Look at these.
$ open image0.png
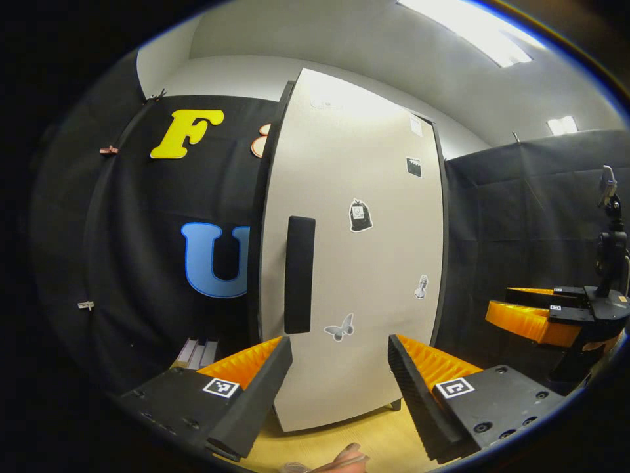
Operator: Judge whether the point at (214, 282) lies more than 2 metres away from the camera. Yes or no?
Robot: No
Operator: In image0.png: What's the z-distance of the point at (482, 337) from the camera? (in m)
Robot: 0.741 metres
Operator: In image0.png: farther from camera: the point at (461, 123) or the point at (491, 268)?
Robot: The point at (461, 123)
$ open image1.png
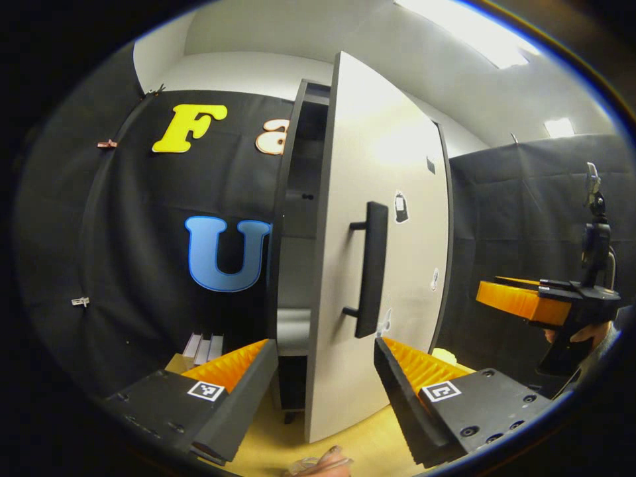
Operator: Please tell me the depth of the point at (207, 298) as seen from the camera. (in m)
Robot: 0.673 metres
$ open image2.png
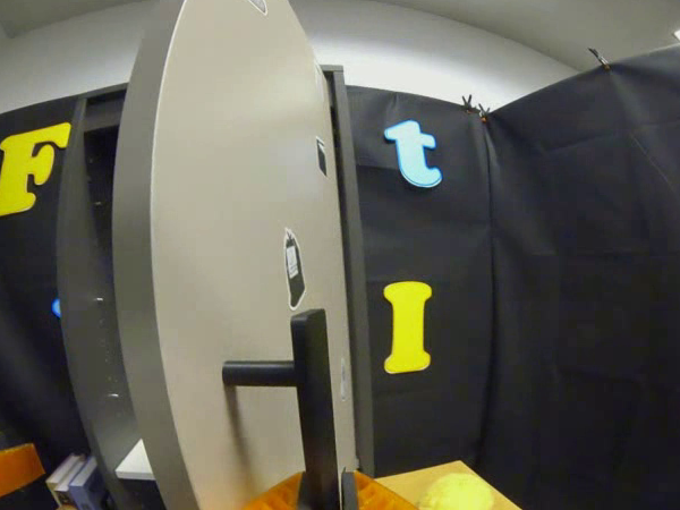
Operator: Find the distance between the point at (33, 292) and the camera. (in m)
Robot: 0.687 metres
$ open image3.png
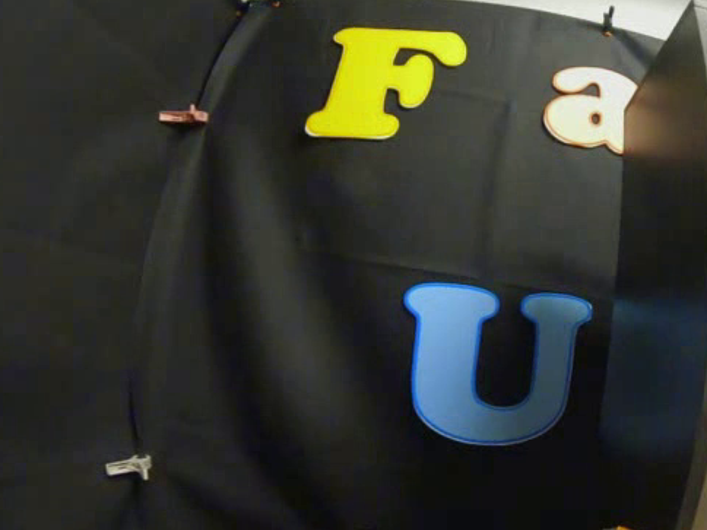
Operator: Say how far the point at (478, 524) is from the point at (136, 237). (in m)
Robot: 0.832 metres
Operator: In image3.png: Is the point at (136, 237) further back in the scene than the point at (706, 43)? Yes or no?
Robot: Yes
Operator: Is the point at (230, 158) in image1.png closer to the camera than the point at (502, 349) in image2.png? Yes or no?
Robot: Yes
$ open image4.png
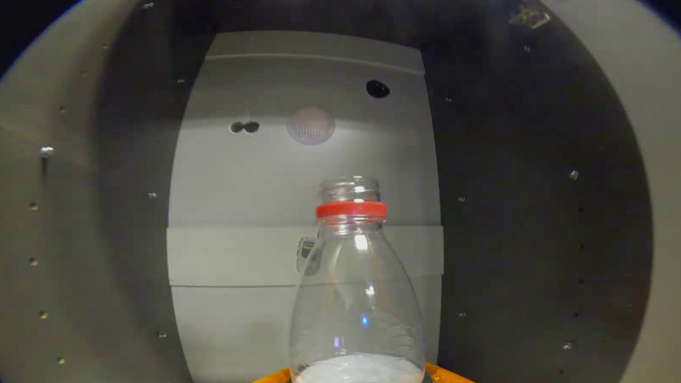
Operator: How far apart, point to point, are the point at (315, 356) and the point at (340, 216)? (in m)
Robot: 0.064 metres
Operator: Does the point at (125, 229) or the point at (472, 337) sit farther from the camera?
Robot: The point at (472, 337)
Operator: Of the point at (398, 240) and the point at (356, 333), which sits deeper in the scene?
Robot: The point at (398, 240)
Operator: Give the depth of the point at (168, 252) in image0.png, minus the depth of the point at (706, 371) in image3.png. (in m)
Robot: 0.372 metres
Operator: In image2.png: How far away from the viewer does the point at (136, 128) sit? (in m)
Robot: 0.091 metres
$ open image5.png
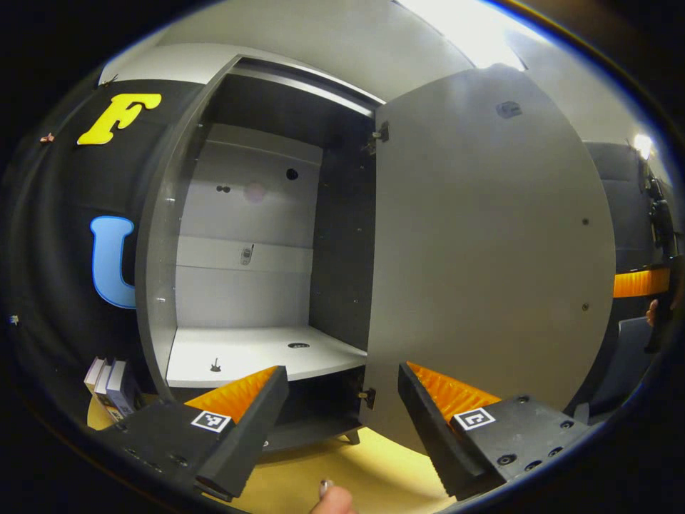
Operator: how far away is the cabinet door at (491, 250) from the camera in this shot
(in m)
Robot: 0.235 metres
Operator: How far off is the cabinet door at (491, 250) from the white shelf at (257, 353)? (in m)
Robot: 0.421 metres
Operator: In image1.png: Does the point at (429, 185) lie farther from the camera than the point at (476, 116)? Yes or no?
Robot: No
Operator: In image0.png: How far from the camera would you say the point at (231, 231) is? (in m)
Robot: 0.727 metres
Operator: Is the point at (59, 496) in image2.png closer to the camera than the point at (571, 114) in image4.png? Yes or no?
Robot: No
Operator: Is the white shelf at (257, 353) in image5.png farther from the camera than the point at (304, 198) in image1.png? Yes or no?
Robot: No
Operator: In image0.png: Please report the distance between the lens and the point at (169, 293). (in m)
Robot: 0.622 metres
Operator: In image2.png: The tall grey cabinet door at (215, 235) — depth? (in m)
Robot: 0.124 metres
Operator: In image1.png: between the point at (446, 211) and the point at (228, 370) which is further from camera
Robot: The point at (446, 211)
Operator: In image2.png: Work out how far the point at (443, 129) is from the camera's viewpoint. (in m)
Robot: 1.166 metres
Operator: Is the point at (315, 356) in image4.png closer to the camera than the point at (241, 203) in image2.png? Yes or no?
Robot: Yes
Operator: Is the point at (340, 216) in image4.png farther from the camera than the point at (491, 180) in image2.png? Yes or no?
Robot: No
